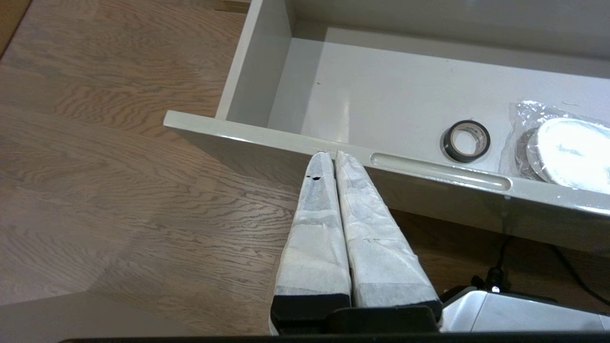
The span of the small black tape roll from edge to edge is 7 cm.
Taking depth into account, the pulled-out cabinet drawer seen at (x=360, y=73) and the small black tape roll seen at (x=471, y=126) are 20 cm apart.
